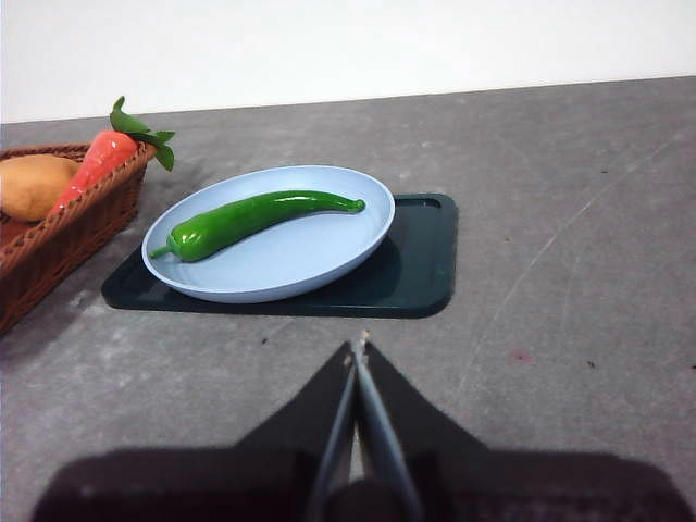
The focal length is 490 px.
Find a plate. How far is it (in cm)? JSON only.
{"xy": [300, 255], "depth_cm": 38.9}
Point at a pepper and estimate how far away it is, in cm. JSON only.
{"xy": [211, 231], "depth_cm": 38.8}
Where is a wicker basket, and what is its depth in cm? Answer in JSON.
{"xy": [39, 252], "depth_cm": 35.6}
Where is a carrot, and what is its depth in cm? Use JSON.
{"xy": [112, 147], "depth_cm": 45.5}
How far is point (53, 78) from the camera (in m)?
0.801
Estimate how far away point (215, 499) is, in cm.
5.3
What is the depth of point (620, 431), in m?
0.235
